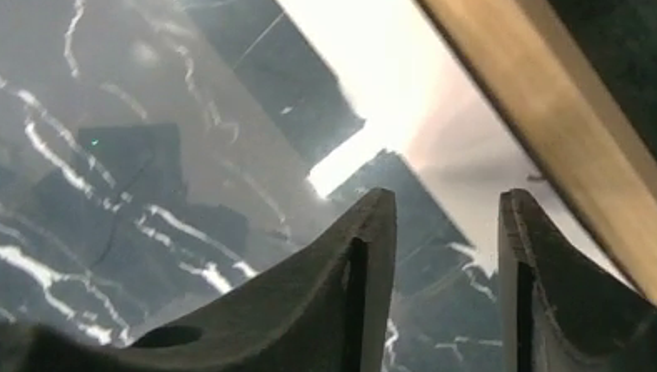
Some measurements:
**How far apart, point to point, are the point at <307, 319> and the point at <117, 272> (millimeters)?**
Looks like 181 millimeters.

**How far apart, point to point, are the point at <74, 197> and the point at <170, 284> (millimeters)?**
Looks like 39 millimeters.

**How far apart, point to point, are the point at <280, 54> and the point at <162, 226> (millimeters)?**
Looks like 78 millimeters.

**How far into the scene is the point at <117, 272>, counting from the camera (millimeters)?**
About 254 millimeters.

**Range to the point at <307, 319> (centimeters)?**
Depth: 8.4 centimeters.

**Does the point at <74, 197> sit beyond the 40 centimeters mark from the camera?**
Nope.

